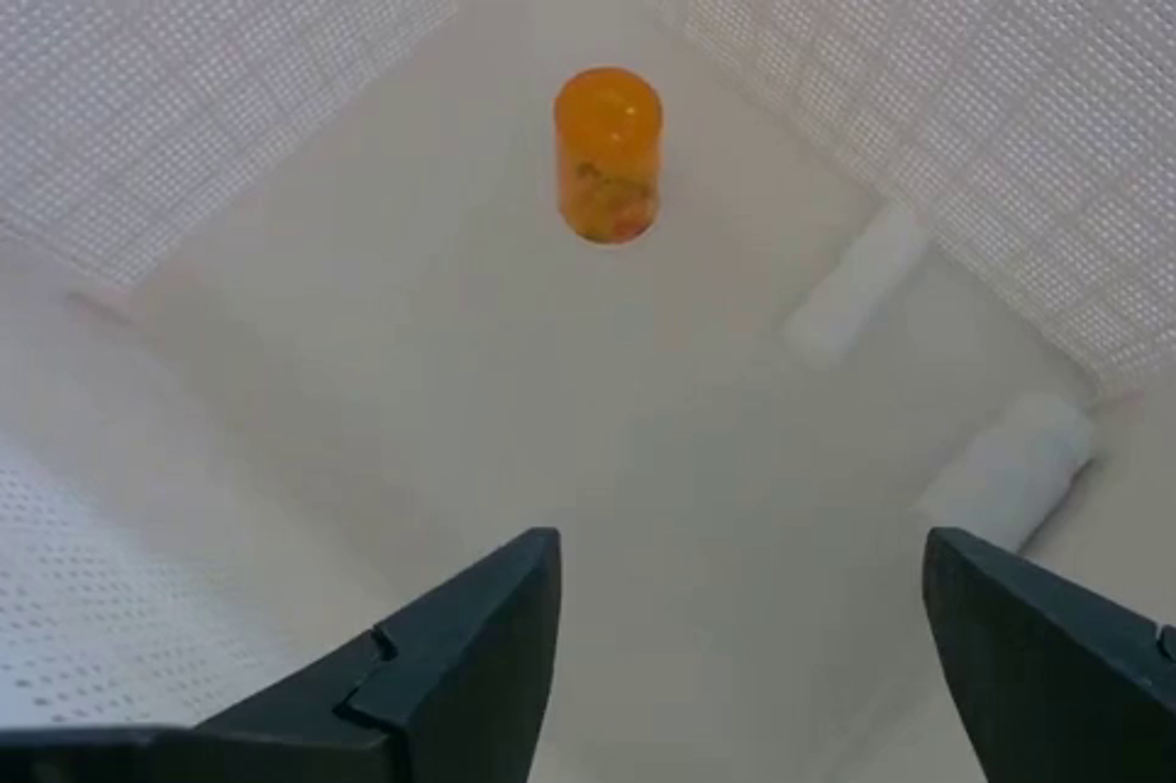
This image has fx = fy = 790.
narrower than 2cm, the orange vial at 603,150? no
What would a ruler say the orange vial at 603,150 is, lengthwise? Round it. About 7cm, I think.
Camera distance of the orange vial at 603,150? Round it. It's about 27cm away.
